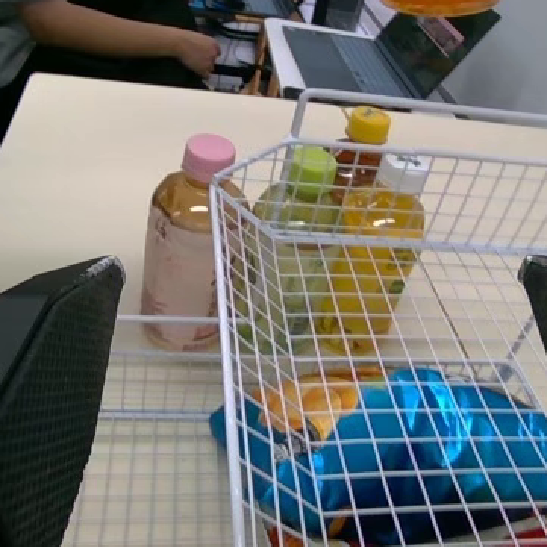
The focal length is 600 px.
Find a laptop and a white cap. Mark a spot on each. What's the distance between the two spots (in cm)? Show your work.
Laptop: pixel (415, 50), depth: about 114.4 cm
White cap: pixel (405, 175), depth: about 35.3 cm
Difference across the image: about 35.5 cm
Depth difference = 114.4 - 35.3 = 79.1 cm
Total distance = sqrt(difference across the image^2 + depth difference^2) = sqrt(35.5^2 + 79.1^2) = 86.7 cm
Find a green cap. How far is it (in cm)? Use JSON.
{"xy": [314, 164], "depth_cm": 34.0}
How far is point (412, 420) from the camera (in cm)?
27.3
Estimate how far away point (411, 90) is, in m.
1.062
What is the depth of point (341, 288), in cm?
36.7
